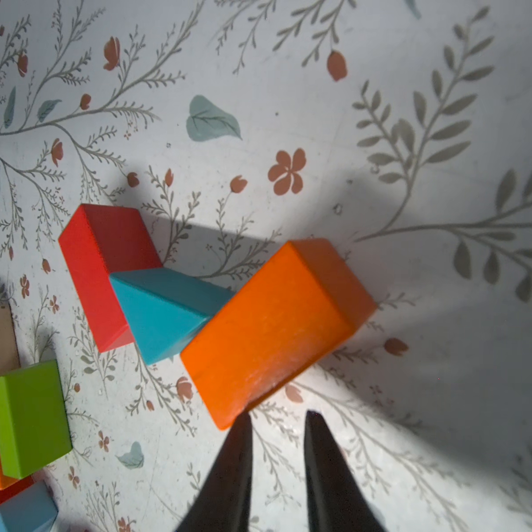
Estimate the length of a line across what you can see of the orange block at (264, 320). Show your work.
Physical size ~ 2.8 cm
Edge pixels: (241, 289), (301, 371)
Size in pixels = sqrt((301 - 241)**2 + (371 - 289)**2) = 102 px
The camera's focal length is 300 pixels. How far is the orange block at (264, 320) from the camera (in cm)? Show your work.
Distance from the camera = focal length * physical size / size in pixels = 300 * 2.8 / 102 = 8.2 cm
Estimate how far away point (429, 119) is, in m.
0.09
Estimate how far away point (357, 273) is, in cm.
10.2
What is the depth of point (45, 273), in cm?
21.1
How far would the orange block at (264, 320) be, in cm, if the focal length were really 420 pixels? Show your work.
Distance from the camera = focal length * physical size / size in pixels = 420 * 2.8 / 102 = 11.5 cm
